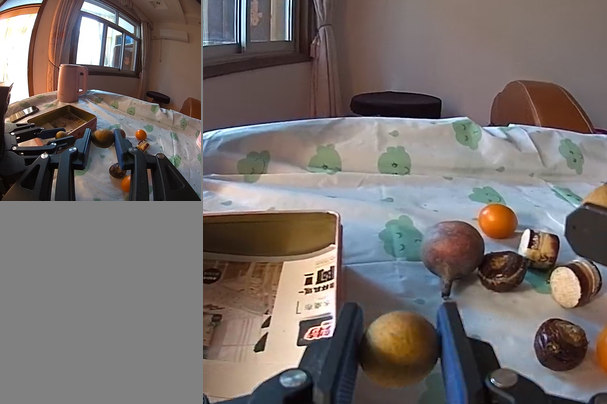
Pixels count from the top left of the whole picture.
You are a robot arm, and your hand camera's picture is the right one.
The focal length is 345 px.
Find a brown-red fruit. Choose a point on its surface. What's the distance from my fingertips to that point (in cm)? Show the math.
Where the fingertips would meet: at (398, 315), depth ≈ 13.1 cm
Brown-red fruit: at (453, 248), depth ≈ 24.4 cm
Forward = object depth - fingertip depth = 24.4 - 13.1 = 11.3 cm
Right of the fingertips ≈ 3.9 cm
Down from the fingertips ≈ -1.9 cm
Total distance = sqrt(forward^2 + right^2 + down^2) = sqrt(11.3^2 + 3.9^2 + (-1.9)^2) = 12.1 cm
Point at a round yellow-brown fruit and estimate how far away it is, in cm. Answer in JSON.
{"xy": [399, 349], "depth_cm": 9.8}
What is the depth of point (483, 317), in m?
0.232
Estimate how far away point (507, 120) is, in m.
1.739
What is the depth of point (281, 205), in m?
0.361
